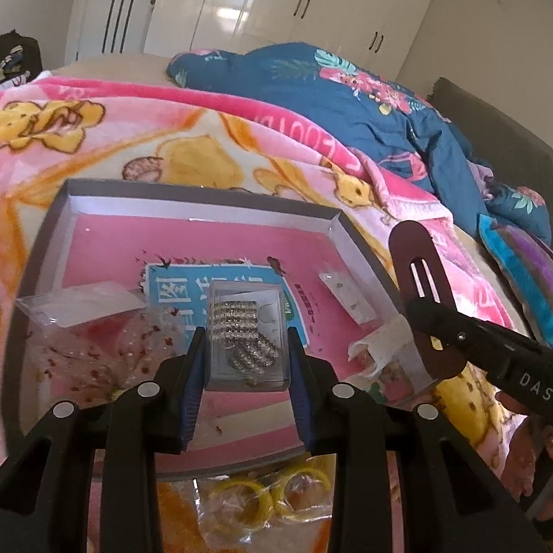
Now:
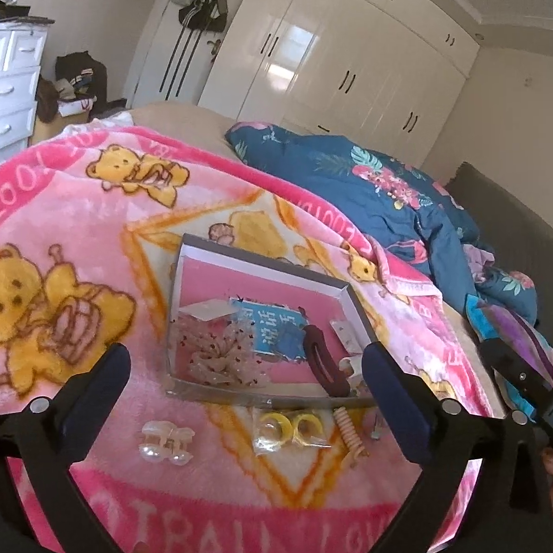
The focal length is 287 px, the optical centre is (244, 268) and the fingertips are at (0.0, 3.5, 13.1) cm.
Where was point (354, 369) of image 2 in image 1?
[375, 357]
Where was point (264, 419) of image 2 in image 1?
[219, 493]
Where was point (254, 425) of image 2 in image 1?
[202, 505]
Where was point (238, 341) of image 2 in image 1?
[147, 354]
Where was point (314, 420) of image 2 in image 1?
[315, 476]
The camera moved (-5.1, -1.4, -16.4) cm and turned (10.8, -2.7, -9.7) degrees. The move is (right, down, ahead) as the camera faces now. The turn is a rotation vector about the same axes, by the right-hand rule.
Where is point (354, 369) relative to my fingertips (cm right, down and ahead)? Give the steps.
Same point in image 1: (375, 357)
Lens distortion: noticeable, but triangulation still works here
Without the rotation = (375, 357) rotated by (-10.8, 2.7, 9.7) degrees = (381, 449)
Disparity in y = 449 − 369 = 80 px
Pixels from centre = 449 − 268 = 181 px
Depth = (focal length × move down − pixels from centre × move ahead) ÷ disparity = (287 × (-1.4) − 181 × (-16.4)) ÷ 80 = (-401.8 − (-2968.4)) ÷ 80 = 2566.6 ÷ 80 = 32.1 cm
Right of the camera ≈ 13.7 cm
Down from the camera ≈ 12.6 cm
From the fingertips = (right, down, depth) − fingertips = (13.7, 12.6, 32.1) − (0.0, 3.5, 13.1) = (13.7, 9.1, 19.0) cm
Between the fingers? no
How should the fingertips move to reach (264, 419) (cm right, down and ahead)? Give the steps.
Same point in image 1: (219, 493)
Lens distortion: too large to triangulate
Depth ≈ 25.8 cm
Right of the camera ≈ 2.1 cm
Down from the camera ≈ 15.1 cm
From the fingertips = (right, down, depth) − fingertips = (2.1, 15.1, 25.8) − (0.0, 3.5, 13.1) = (2.1, 11.6, 12.7) cm
Between the fingers? no
